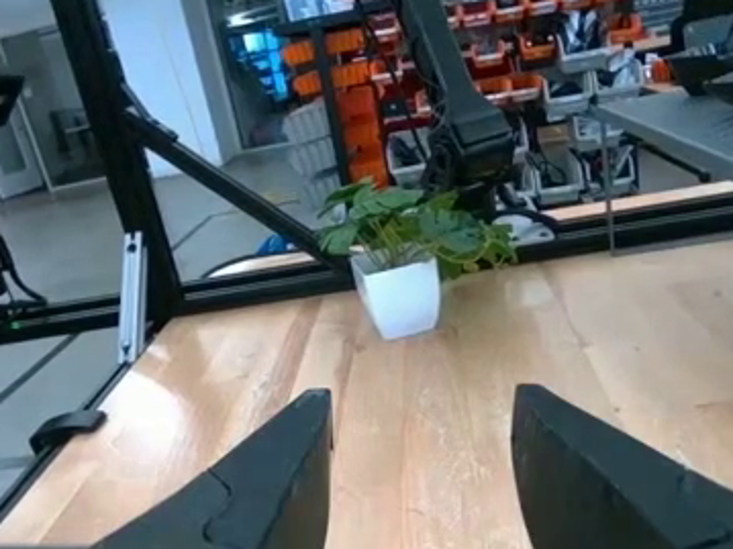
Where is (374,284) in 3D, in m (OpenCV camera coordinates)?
(0.006, 0.009, 0.556)

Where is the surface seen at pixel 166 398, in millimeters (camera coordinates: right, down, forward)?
(-169, 106, 554)

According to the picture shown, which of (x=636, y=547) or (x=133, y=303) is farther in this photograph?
(x=133, y=303)

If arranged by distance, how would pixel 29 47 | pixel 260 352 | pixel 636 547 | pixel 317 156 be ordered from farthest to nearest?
pixel 29 47 > pixel 317 156 > pixel 260 352 > pixel 636 547

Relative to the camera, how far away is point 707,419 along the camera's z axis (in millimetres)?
393

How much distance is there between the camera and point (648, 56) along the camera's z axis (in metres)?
2.14

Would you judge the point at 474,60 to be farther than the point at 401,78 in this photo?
No

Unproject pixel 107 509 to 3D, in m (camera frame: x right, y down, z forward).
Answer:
(-0.167, 0.152, 0.417)

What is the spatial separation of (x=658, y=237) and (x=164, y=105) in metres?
4.44

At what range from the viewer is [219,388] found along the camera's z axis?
0.55 m

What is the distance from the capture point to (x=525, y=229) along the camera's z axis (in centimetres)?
71.2

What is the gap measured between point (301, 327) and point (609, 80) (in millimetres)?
1753

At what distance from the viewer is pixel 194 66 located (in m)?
4.54

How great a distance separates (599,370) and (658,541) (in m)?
0.43

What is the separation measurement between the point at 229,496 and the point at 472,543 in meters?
0.30

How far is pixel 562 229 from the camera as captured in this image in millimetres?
707

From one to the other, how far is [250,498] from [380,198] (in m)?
0.50

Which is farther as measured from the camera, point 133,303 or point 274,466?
point 133,303

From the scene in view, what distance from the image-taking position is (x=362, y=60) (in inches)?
98.33

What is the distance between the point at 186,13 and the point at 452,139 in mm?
4355

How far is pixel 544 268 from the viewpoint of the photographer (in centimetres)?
67.1

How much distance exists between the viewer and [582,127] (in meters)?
2.17

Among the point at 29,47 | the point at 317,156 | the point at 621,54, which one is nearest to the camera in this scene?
the point at 621,54
